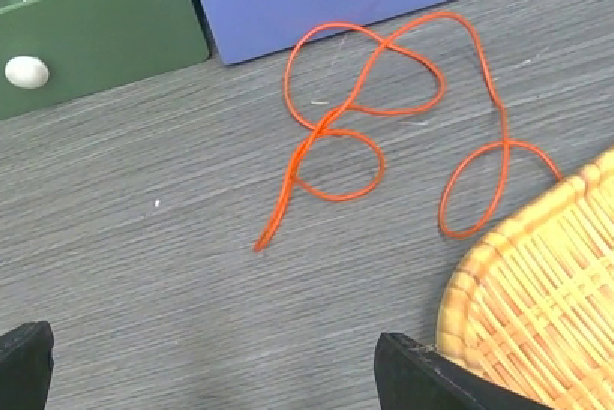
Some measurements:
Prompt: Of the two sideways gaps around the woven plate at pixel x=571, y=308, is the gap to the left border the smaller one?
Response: no

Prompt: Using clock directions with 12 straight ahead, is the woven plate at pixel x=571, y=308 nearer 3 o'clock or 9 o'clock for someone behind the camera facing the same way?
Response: 3 o'clock

